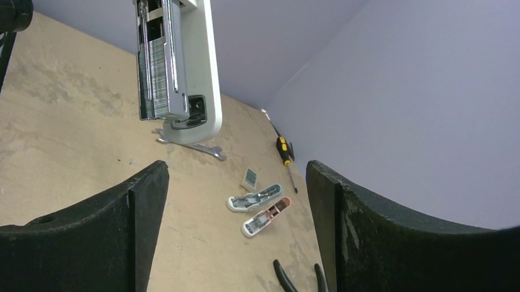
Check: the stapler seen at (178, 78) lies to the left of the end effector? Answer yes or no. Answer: Yes.
